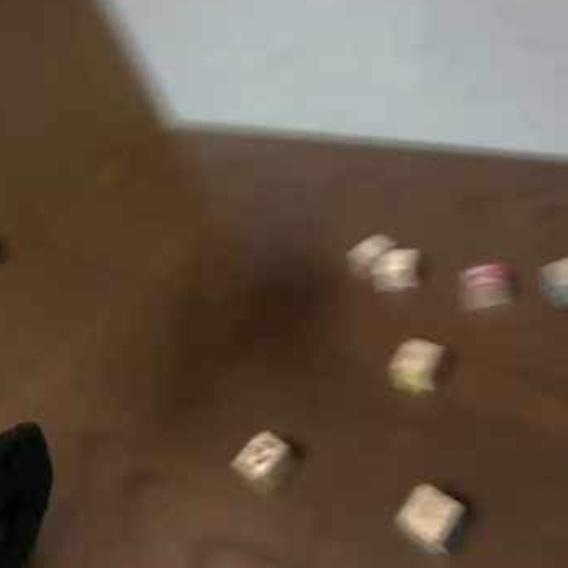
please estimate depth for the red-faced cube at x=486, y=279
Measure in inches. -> 19.7in.
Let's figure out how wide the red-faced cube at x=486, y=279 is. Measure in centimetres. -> Probably around 4.6cm.
